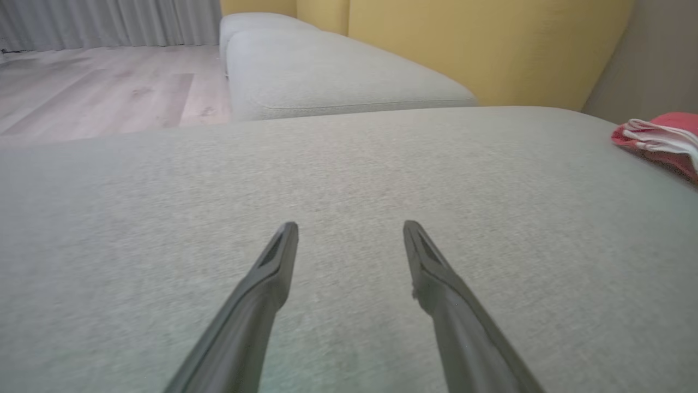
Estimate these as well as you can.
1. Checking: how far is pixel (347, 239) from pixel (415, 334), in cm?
6.2 cm
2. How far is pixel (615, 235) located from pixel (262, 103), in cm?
51.8 cm
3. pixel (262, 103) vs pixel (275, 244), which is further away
pixel (262, 103)
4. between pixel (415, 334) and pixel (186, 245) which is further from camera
pixel (186, 245)
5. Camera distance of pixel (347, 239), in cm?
15.7 cm
